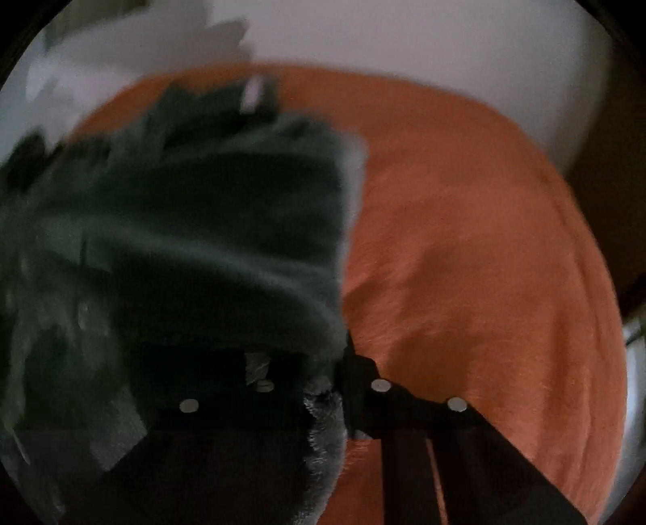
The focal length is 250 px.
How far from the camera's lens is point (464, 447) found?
45mm

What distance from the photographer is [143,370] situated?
0.089 m

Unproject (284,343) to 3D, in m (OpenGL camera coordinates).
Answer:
(-0.016, -0.031, -0.104)

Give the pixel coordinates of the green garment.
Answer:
(181,226)

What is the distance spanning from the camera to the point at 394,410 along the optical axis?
0.217 feet

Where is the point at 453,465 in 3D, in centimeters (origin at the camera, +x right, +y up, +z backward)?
(3.4, -5.0, -4.3)

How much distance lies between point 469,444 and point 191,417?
80 mm

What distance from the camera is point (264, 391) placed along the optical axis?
76 mm

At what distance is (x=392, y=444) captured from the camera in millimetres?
52

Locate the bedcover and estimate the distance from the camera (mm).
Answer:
(464, 242), 184 mm

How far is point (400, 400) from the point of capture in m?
0.070

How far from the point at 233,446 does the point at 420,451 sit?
0.160 ft

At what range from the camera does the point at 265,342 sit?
4.07 inches

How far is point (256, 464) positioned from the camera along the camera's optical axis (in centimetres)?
4.7
